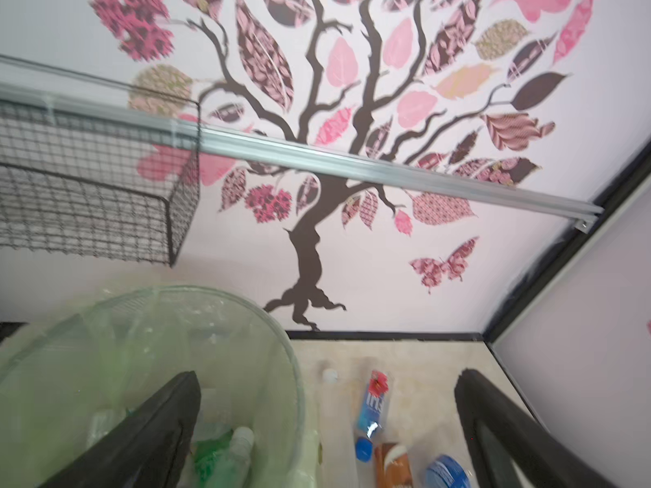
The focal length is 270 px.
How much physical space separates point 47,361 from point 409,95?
20.94 inches

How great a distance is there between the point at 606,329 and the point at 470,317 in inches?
11.33

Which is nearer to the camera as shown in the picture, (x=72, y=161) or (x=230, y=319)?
(x=230, y=319)

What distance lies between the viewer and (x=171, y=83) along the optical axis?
1.169 feet

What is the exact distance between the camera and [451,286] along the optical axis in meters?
0.748

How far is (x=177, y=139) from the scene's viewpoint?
0.359 metres

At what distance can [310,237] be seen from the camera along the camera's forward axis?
1.842 ft

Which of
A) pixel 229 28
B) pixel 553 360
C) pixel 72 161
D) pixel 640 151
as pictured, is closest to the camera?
pixel 229 28

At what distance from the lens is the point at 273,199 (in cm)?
49.4

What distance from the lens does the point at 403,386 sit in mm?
639

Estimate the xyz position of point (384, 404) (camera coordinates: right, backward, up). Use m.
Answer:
(0.125, -0.589, -0.315)

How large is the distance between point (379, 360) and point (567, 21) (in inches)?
26.60

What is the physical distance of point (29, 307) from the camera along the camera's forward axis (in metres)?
0.526

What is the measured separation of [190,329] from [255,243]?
22.3 cm

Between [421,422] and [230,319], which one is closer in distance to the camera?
[230,319]

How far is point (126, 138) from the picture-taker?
0.383 m

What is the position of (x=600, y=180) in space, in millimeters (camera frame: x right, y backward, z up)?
(600, -588, 130)

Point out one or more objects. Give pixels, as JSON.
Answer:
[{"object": "black wire mesh basket", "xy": [56, 190]}]
